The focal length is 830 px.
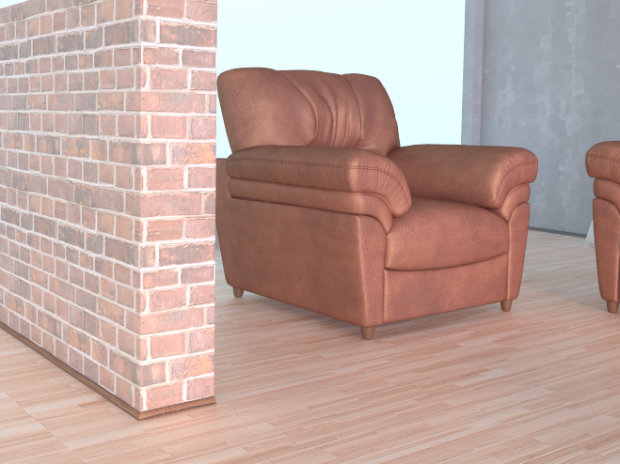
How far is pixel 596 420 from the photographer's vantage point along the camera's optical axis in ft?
6.69

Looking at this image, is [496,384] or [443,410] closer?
[443,410]

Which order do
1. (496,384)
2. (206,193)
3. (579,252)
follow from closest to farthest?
1. (206,193)
2. (496,384)
3. (579,252)

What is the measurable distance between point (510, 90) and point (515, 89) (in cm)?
4

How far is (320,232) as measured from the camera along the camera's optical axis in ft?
9.14

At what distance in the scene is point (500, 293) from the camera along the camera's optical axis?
3.10 metres

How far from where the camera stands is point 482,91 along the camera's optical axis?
5.82 metres

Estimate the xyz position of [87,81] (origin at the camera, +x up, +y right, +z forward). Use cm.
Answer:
(39, -57, 215)

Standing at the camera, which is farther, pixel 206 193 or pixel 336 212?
pixel 336 212

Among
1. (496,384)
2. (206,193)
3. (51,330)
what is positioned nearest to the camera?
(206,193)

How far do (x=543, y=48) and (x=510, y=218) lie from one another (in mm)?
2671

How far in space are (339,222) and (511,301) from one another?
2.86 ft

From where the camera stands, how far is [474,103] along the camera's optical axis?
228 inches

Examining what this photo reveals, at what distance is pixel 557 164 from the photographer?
536cm

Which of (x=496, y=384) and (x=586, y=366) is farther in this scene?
(x=586, y=366)

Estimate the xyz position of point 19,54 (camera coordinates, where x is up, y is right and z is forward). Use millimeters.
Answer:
(550, -895, 2569)

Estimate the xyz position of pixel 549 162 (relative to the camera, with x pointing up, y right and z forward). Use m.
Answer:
(0.46, 1.57, 5.40)

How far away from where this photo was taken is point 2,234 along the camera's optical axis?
280 cm

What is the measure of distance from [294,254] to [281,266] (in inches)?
4.0

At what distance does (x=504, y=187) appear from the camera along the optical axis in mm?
3032

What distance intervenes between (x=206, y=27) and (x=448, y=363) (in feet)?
3.98

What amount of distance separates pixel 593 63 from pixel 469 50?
0.96 metres

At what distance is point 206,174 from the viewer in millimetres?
2041
